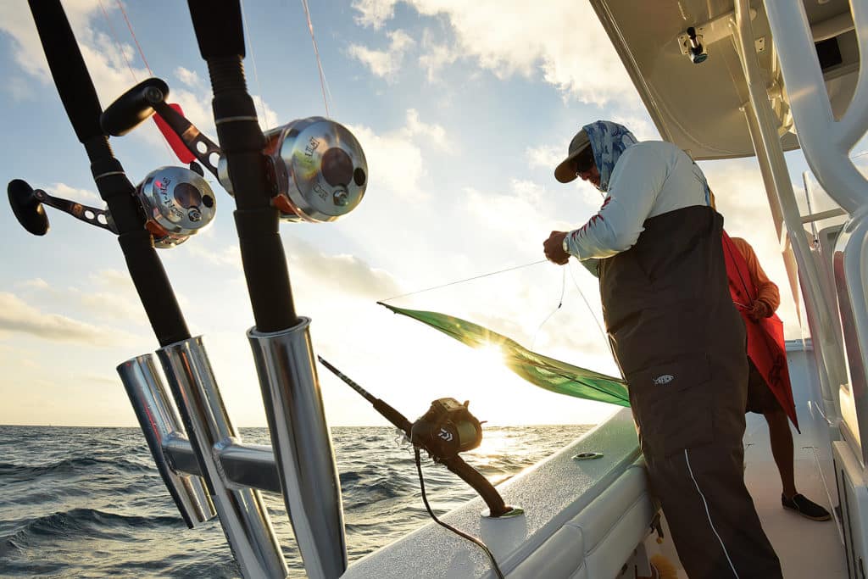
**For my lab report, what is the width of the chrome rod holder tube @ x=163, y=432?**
Approx. 0.05 meters.

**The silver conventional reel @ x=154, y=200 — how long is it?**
Approx. 0.24 meters.

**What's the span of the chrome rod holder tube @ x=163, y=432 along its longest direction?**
Approx. 0.22 meters.

